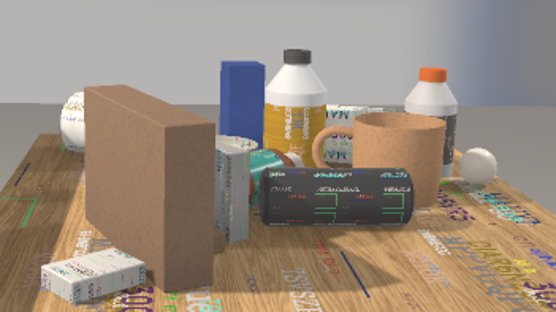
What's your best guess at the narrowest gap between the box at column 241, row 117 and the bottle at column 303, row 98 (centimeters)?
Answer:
6
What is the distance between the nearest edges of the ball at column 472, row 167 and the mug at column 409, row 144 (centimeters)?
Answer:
5
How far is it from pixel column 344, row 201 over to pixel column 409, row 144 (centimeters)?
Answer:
11
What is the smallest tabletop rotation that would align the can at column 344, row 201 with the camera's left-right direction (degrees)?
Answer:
7
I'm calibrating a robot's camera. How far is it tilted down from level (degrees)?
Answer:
13
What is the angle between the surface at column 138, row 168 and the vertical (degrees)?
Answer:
0
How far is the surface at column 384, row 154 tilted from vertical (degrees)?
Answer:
1
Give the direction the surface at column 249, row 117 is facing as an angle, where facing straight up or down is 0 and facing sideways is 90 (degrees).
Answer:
90
